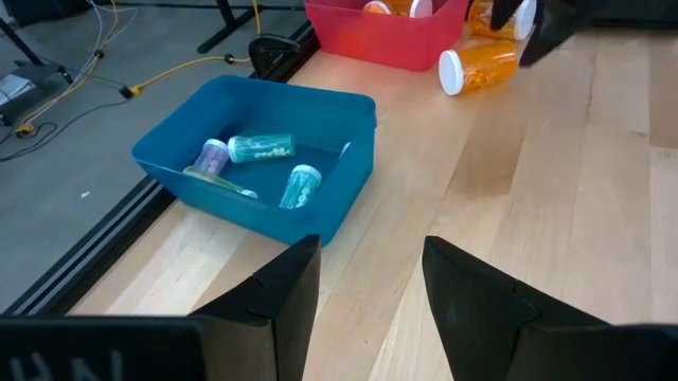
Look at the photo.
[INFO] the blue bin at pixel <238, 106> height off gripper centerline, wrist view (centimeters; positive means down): -1.9
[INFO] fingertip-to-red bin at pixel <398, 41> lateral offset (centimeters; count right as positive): 5.5
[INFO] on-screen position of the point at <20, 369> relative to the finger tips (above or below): below
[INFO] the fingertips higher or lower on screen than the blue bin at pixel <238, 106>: lower
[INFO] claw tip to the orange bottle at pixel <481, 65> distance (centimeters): 31.3
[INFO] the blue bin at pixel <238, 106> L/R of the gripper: left
